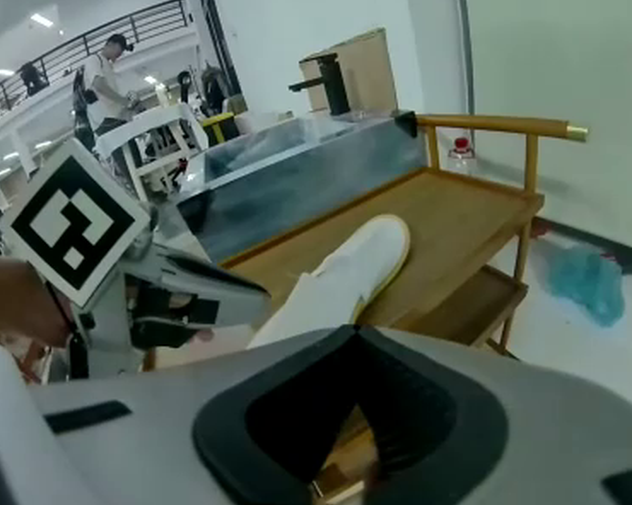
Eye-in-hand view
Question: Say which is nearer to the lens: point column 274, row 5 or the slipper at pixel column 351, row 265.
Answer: The nearer one is the slipper at pixel column 351, row 265.

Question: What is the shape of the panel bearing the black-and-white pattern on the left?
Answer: The panel is square.

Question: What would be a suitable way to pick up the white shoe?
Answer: Grip it by its sides

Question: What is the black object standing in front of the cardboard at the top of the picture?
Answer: It is a black faucet.

